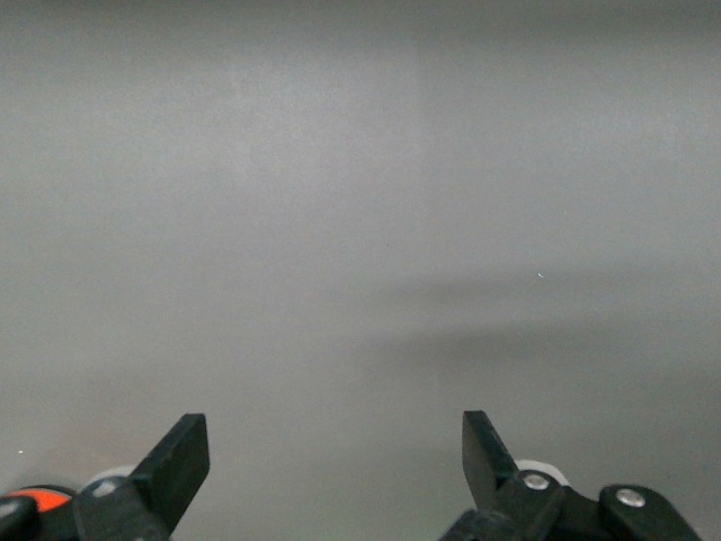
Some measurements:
**Report the depth value at point [633, 23]. Measure in inches.**
~18.7 inches.

**For the log: distance between point [64, 420] and point [275, 142]? Measure in inches.**
~17.9 inches.

**50 inches — is point [64, 420] closer than that to the camera? Reply YES or NO.**
YES.

**Estimate how far point [220, 354] lies from point [241, 478] in the physical scene. Measure in inches.**
~7.0 inches.

**Please estimate how far point [633, 23] lies from point [667, 463]. Measure in inches.**
~21.6 inches.

**What distance separates point [451, 357] from the camera? Measure in inches.**
~21.6 inches.

**Is point [241, 478] further back in the scene than point [275, 142]? Reply YES or NO.**
YES.

